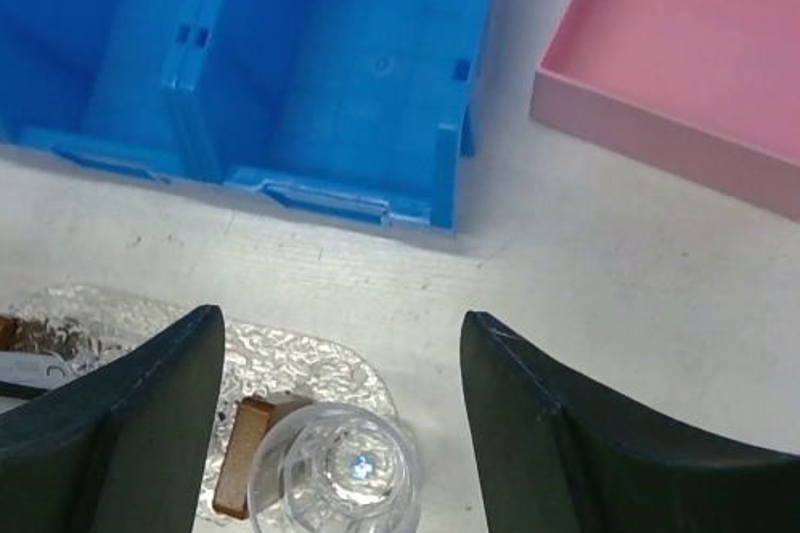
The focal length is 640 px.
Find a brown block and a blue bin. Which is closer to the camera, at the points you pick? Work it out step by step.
Brown block: at (261, 415), depth ~ 32.0 cm
Blue bin: at (320, 90), depth ~ 43.3 cm
Compare the depths: 32.0 < 43.3
Closer: brown block
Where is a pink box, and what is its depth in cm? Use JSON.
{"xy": [706, 55], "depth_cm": 38.5}
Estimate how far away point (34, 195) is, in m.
0.470
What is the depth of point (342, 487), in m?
0.371
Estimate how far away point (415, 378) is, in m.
0.388
